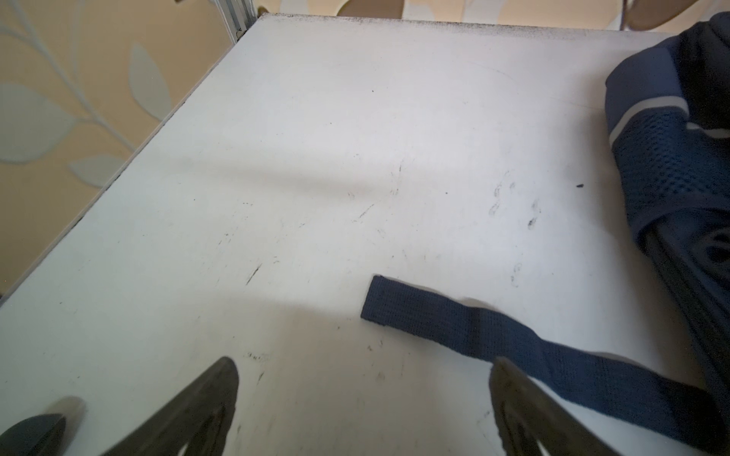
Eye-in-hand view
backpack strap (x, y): (x=493, y=335)
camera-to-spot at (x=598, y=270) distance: 15.0cm
